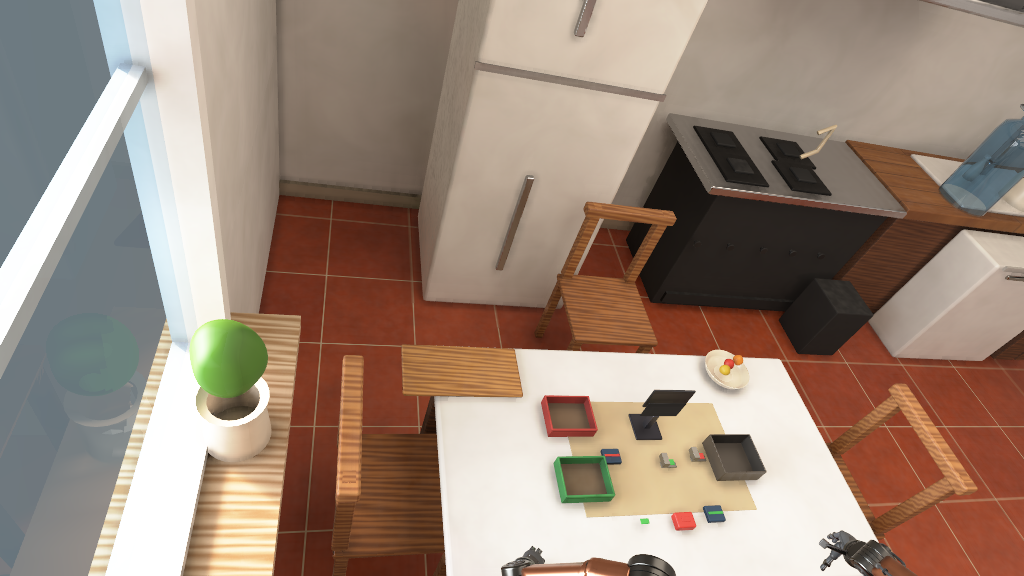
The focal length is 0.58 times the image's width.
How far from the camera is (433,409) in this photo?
219.5 cm

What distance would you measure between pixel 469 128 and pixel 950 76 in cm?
309.5

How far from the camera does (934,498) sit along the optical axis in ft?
7.13

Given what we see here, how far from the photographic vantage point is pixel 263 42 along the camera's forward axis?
2.46 meters

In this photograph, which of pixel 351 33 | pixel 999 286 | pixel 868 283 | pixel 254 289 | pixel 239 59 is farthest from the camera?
pixel 868 283

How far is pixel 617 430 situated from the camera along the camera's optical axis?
2.02m

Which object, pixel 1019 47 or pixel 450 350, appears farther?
pixel 1019 47

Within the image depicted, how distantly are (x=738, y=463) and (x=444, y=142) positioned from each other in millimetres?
1883

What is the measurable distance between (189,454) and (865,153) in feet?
12.79

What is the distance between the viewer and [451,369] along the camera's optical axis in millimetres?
2004

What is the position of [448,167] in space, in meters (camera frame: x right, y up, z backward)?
(-0.287, 0.544, -2.720)

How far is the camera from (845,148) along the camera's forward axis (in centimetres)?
371.5

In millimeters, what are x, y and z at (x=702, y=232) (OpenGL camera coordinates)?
(1040, 303, -3288)

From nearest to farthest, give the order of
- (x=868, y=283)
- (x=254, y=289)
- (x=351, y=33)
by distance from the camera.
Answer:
(x=254, y=289), (x=351, y=33), (x=868, y=283)

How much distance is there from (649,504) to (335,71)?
249.7 centimetres

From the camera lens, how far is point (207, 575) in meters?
1.31

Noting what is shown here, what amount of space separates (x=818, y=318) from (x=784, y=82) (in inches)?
54.81

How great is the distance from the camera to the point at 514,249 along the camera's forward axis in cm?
303.3

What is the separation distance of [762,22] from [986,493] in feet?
9.36

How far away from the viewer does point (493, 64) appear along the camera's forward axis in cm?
228.5

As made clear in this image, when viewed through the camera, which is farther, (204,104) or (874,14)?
(874,14)

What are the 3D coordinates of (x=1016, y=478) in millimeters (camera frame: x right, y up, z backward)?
(2903, -1096, -3464)

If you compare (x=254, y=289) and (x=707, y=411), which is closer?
(x=707, y=411)
